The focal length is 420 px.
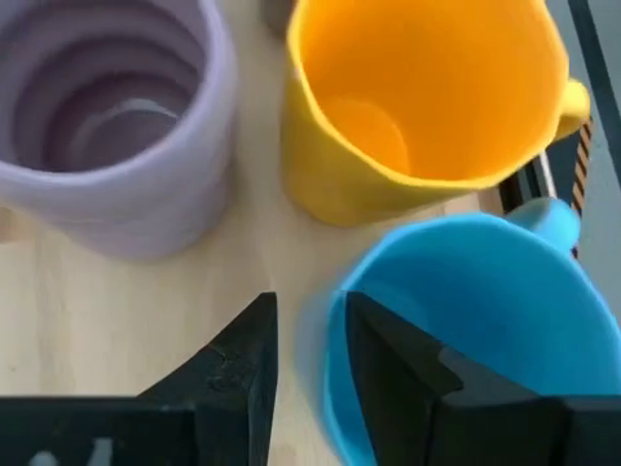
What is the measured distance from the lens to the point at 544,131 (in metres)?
0.14

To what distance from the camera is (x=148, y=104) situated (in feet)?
0.69

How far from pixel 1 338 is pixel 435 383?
0.26m

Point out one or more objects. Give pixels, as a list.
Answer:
- blue mug [474, 338]

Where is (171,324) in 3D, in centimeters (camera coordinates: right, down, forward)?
(-7.0, 4.6, 20.5)

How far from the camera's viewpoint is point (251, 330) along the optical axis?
0.263 ft

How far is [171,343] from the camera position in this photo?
0.666 ft

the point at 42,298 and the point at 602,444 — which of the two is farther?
the point at 42,298

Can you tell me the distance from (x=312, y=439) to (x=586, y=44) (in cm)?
172.5

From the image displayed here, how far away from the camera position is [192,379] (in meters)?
0.06

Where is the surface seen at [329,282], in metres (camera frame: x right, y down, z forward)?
(0.010, 0.027, 0.227)

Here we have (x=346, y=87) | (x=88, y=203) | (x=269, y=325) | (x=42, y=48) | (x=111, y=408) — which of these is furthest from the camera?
(x=346, y=87)

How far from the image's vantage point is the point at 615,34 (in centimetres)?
150.0

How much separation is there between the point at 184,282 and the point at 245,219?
0.05m

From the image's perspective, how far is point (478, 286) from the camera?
0.17m

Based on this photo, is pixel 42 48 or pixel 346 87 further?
pixel 346 87

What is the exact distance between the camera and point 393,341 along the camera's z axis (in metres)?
0.08

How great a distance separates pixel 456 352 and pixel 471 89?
13.9 centimetres
